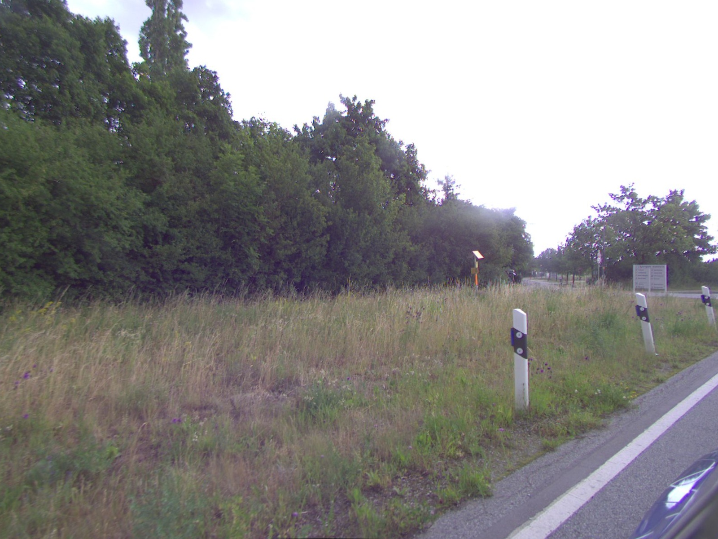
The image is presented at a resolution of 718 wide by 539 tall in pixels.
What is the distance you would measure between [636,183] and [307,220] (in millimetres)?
39265

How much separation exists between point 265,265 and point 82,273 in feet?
17.9

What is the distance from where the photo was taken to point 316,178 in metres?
17.3

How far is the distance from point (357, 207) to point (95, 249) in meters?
8.76

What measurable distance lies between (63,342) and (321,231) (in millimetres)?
11251

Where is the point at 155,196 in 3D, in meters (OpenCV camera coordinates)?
(-6.06, -2.09, 12.79)

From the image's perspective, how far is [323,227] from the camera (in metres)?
15.9

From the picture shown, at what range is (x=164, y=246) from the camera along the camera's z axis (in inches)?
456

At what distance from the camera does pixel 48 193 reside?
31.7 feet

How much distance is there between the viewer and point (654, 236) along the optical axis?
143ft

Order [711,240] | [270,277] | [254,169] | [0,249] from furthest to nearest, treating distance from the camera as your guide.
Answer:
[711,240]
[270,277]
[254,169]
[0,249]

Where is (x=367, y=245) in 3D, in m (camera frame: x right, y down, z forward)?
(0.34, -0.96, 18.44)

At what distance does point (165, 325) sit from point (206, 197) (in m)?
6.37

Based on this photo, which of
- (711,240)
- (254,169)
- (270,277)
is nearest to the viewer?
(254,169)

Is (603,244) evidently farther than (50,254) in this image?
Yes

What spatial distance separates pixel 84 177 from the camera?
9547mm

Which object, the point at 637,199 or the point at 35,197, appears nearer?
the point at 35,197

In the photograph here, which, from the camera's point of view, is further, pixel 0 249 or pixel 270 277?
pixel 270 277

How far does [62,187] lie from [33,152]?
36.8 inches

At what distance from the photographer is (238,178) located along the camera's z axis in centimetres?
1426

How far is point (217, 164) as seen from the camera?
44.4ft

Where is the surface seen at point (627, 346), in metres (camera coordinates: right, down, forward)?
(4.70, 1.30, 8.26)

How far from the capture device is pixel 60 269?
967 centimetres
